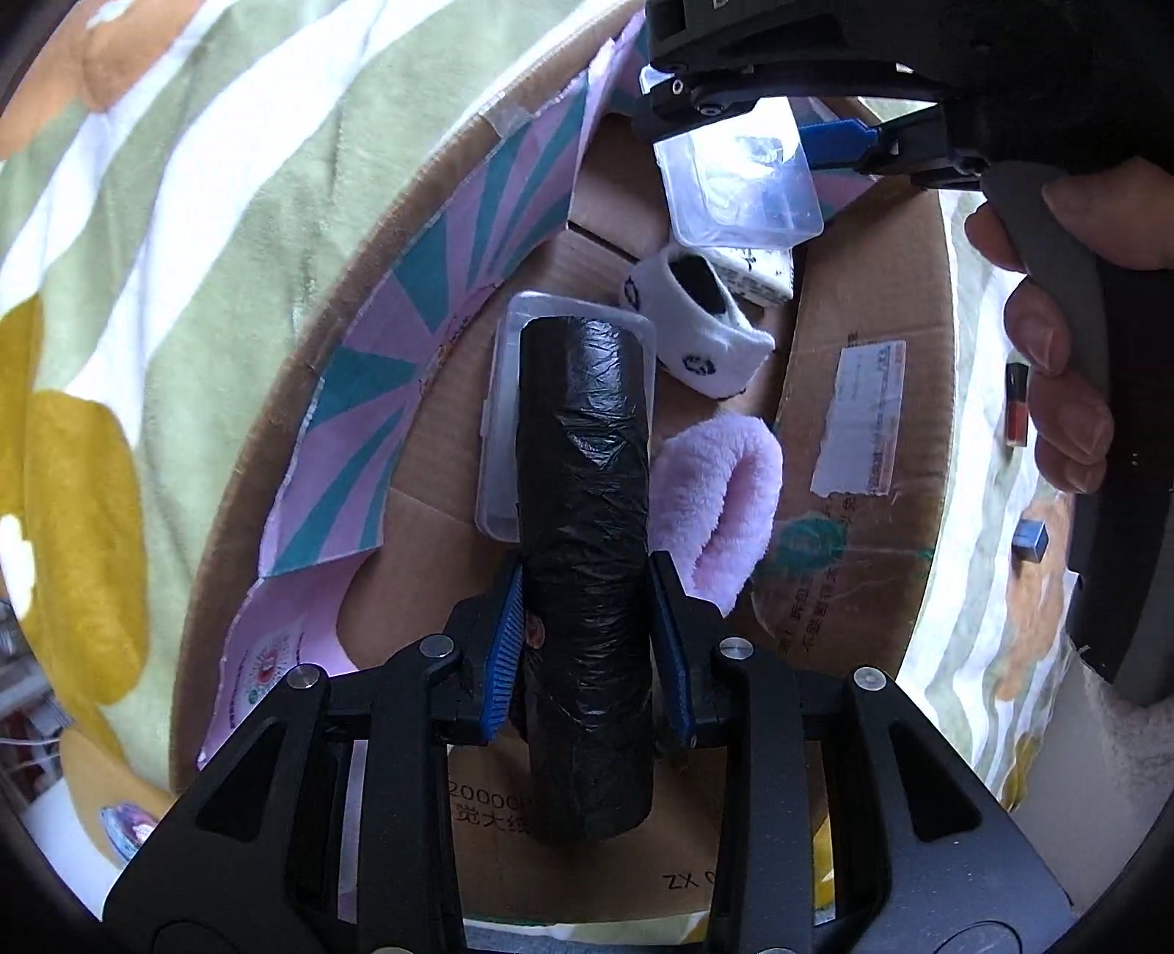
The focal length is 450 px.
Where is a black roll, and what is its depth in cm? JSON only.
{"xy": [580, 409], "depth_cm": 10.5}
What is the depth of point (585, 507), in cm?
10.5
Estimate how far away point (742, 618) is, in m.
0.167
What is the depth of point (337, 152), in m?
0.153
